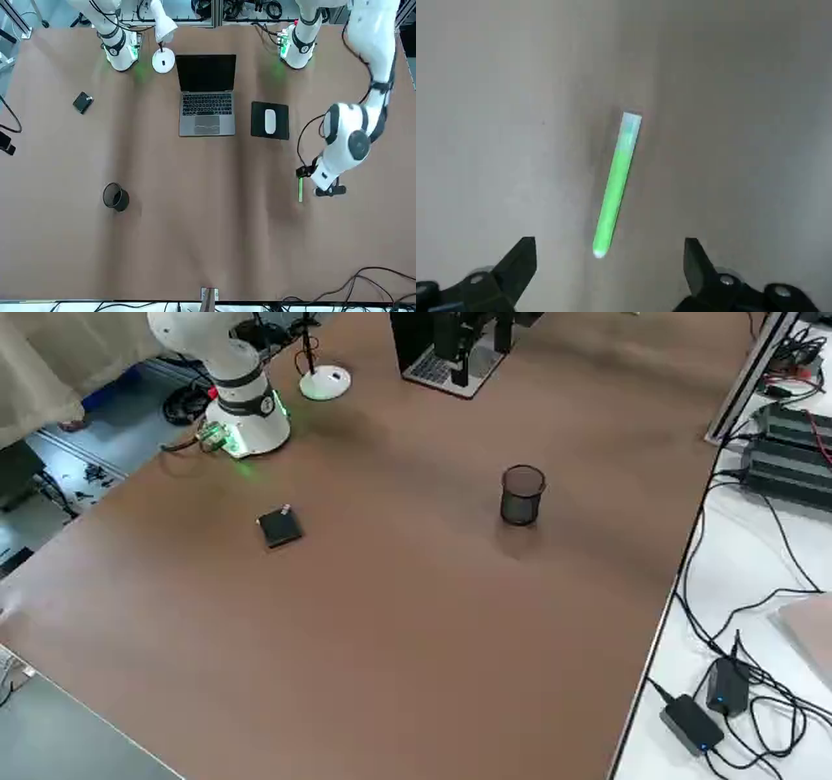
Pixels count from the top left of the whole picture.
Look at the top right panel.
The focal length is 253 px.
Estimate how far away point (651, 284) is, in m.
0.25
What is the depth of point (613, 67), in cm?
20.1
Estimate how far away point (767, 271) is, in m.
0.24
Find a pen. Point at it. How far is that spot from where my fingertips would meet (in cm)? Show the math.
Where the fingertips would meet: pixel (611, 241), depth ≈ 15.6 cm
Pen: pixel (615, 184), depth ≈ 21.6 cm
Ahead = object depth - fingertip depth = 21.6 - 15.6 = 6.0 cm
Right of the fingertips ≈ 0.0 cm
Down from the fingertips ≈ -2.9 cm
Total distance = √(ahead² + right² + down²) = √(6.0² + 0.0² + (-2.9)²) = 6.7 cm
